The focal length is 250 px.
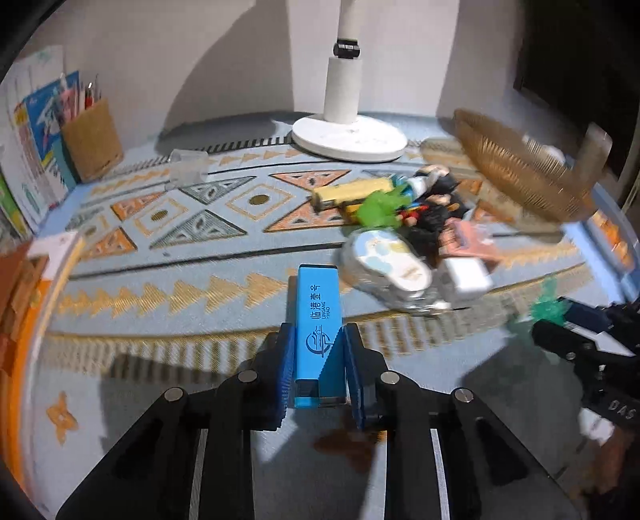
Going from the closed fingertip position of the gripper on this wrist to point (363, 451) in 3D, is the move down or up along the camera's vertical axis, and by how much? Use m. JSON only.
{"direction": "down", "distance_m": 0.055}

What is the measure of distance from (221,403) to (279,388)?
0.066ft

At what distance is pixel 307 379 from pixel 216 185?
0.678 ft

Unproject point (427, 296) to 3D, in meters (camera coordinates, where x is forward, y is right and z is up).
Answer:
(0.138, 0.067, -0.018)

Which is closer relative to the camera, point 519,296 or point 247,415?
point 247,415

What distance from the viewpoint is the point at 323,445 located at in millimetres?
96

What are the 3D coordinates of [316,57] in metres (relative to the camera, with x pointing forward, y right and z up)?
(0.282, -0.001, 0.328)

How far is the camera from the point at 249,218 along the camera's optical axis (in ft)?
0.639

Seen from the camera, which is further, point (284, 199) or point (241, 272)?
point (284, 199)

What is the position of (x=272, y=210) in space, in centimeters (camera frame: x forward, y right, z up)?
(20.3, -3.8, 4.7)

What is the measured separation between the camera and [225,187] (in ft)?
0.736

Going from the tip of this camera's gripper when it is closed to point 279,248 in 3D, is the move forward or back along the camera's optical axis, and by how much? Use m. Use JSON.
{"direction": "forward", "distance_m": 0.045}

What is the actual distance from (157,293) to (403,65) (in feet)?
1.546

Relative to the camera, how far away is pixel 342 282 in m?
0.159

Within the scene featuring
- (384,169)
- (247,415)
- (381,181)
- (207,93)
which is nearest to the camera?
(247,415)

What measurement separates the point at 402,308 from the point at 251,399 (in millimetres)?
106

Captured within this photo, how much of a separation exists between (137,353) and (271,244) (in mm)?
121

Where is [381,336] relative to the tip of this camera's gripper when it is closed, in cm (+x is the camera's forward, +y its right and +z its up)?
(0.5, 3.8, -0.6)

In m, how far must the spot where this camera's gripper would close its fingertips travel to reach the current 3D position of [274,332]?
0.024

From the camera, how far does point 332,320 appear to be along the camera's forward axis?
0.404 feet

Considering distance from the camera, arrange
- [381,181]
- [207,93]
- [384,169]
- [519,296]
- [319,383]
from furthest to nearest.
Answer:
[207,93], [384,169], [381,181], [519,296], [319,383]

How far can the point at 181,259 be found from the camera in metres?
0.165

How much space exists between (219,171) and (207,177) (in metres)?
0.014

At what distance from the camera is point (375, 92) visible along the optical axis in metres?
0.338

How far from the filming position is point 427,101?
352mm

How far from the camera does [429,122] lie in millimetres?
380
